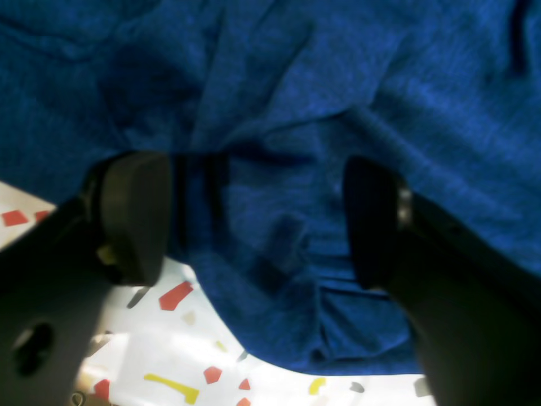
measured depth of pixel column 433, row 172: 12.3 centimeters
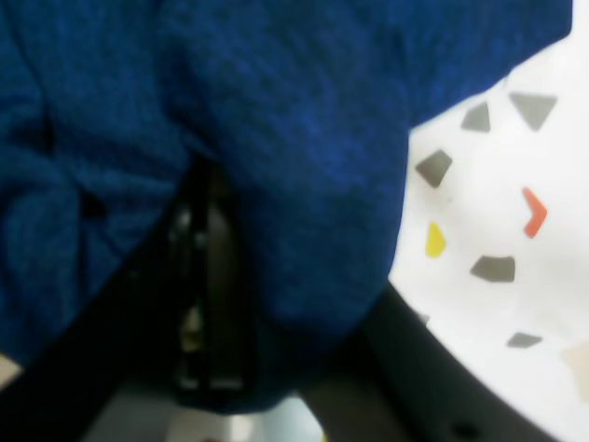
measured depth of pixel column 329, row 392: 8.5 centimeters
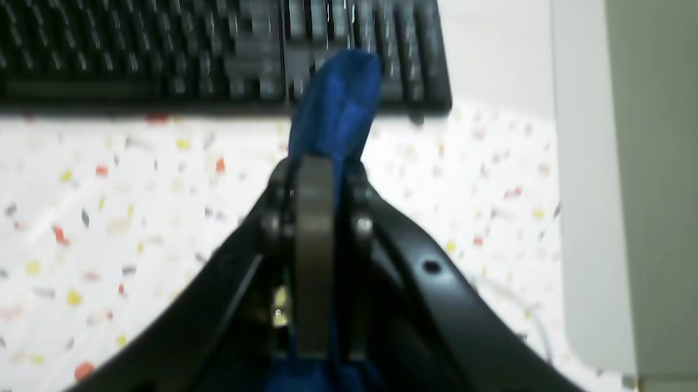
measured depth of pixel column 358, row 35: 42.3 centimeters
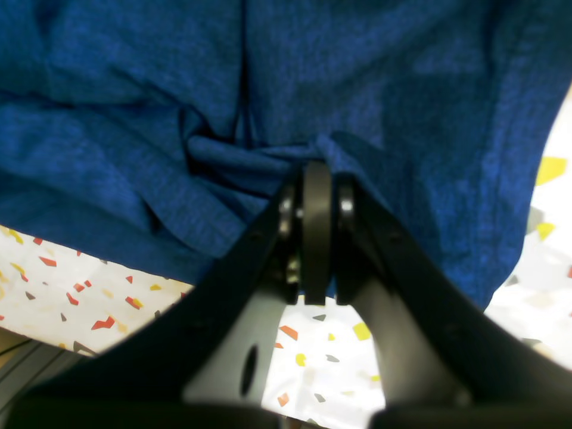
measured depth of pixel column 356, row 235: 8.7 centimeters
